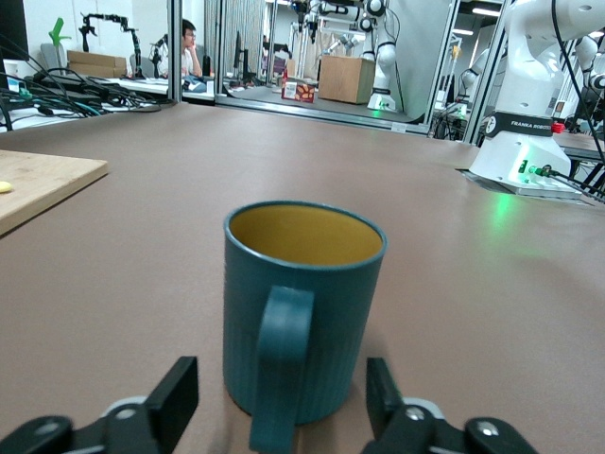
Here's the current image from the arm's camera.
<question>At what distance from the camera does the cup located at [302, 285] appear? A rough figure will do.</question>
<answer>14 cm</answer>
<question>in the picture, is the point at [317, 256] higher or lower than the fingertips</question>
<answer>higher</answer>
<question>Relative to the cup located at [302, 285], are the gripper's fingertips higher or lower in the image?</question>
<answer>lower</answer>
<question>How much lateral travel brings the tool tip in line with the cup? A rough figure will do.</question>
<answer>right: 1 cm</answer>
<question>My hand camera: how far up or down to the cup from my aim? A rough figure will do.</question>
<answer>up: 4 cm</answer>
